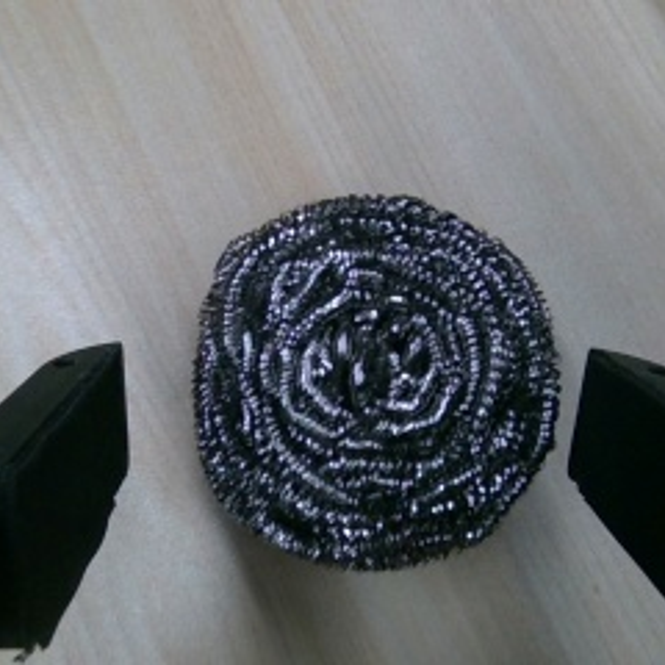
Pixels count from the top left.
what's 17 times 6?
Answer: it's 102
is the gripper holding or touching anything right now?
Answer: no, its fingers are open and not holding anything.
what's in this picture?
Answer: a round, shiny metal scourer sits on a light wood-grain surface, with a black gripper finger on either side of the view.
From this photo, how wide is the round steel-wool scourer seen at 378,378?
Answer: About 2.1 in.
